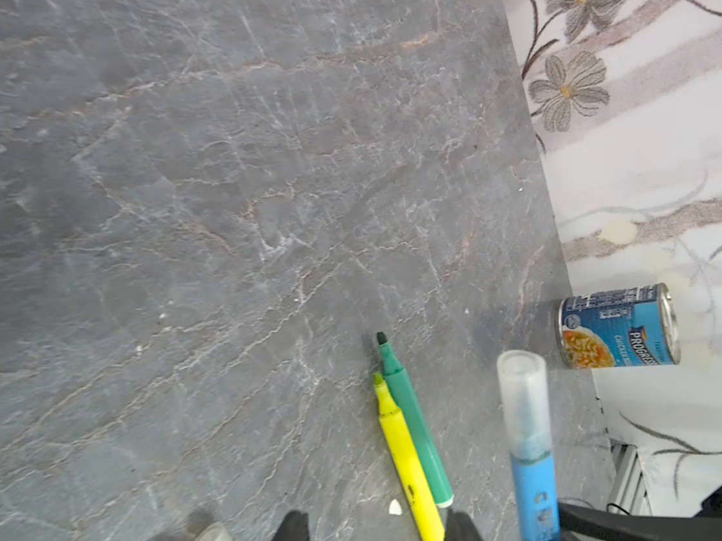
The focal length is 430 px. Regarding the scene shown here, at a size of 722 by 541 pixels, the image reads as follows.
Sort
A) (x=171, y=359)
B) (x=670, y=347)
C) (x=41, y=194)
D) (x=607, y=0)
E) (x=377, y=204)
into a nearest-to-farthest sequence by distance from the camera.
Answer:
(x=41, y=194), (x=171, y=359), (x=377, y=204), (x=670, y=347), (x=607, y=0)

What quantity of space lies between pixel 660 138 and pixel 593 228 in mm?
136

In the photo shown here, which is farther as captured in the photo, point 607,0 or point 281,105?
point 607,0

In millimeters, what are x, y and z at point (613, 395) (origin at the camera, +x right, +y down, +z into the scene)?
(397, 184, 657)

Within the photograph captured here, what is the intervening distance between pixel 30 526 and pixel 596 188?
0.68 meters

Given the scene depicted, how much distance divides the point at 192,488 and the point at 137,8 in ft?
0.67

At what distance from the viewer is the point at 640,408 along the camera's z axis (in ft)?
2.09

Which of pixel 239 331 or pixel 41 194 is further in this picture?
pixel 239 331

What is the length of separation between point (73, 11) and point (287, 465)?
213 millimetres

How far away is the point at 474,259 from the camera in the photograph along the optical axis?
1.303ft

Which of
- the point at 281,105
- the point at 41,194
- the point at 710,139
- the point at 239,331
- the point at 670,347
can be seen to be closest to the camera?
the point at 41,194

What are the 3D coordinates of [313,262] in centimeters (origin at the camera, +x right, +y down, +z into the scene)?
(-2.7, -0.4, 25.7)

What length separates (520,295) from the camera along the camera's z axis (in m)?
0.45

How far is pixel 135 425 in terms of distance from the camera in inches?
6.94

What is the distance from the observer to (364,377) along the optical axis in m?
0.27

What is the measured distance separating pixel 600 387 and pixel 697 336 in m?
0.15

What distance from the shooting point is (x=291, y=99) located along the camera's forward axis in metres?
0.27

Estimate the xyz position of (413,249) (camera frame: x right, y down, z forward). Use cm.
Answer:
(4.1, -1.4, 33.0)

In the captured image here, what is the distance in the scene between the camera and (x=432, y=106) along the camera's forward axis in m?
0.39

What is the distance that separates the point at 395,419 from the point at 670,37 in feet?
1.88

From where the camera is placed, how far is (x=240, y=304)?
8.63 inches

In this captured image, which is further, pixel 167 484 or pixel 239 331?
pixel 239 331

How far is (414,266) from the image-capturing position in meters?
0.33
